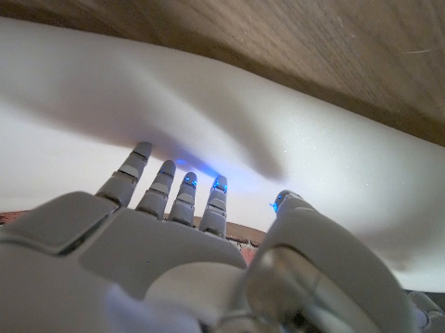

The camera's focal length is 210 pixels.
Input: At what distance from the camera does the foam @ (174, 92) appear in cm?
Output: 14 cm, roughly.
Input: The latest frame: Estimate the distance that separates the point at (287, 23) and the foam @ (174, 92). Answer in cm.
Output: approx 8 cm
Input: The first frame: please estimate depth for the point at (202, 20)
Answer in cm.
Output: Close to 13 cm.
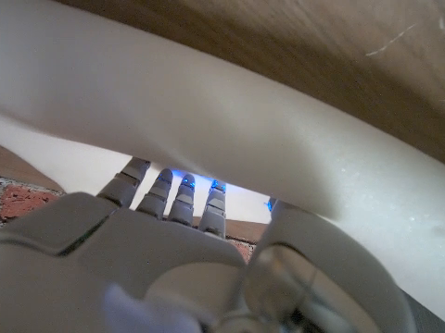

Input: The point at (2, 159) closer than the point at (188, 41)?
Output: no
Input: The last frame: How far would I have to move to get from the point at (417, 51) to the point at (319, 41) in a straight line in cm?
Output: My estimate is 5 cm.
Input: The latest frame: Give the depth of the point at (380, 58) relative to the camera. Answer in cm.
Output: Around 12 cm.
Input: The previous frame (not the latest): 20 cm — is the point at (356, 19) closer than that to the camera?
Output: yes
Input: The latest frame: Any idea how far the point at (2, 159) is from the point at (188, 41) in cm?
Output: Just about 32 cm.
